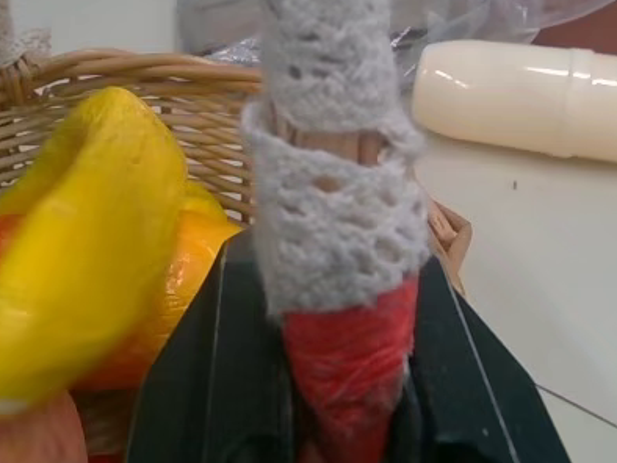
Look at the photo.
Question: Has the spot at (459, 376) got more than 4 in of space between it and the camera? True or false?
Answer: false

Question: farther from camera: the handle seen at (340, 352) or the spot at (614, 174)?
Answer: the spot at (614, 174)

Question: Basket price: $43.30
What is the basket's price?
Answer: The basket's price is $43.30.

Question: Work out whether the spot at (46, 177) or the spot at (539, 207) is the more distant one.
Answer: the spot at (539, 207)

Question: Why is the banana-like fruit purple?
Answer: It isn't purple; it's yellow.

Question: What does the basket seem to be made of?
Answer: The basket seems to be made of woven wicker.

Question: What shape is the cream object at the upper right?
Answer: It is roughly cylindrical with a rounded end.

